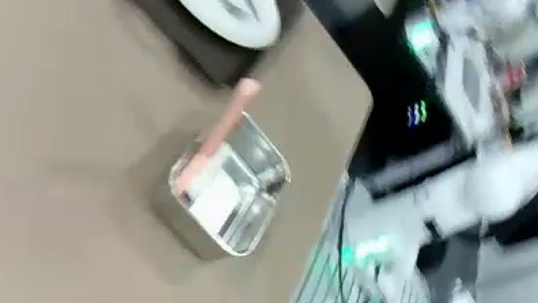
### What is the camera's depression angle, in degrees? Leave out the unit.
36

